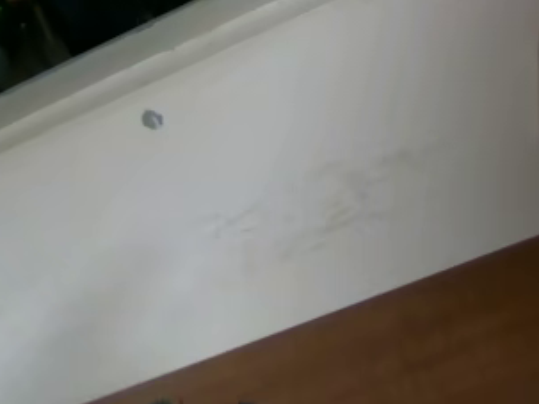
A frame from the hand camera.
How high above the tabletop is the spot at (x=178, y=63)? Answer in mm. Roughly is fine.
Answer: 368
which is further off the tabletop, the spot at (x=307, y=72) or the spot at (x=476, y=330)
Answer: spot at (x=307, y=72)
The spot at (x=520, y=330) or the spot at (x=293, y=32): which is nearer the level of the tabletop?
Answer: spot at (x=520, y=330)
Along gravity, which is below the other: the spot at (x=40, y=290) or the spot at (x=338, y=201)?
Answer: spot at (x=338, y=201)
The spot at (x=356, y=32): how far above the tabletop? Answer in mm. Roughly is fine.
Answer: 329
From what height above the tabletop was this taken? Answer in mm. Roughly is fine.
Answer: 569
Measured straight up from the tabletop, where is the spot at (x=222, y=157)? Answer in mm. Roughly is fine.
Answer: 266
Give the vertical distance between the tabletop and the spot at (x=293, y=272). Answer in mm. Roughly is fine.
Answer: 86
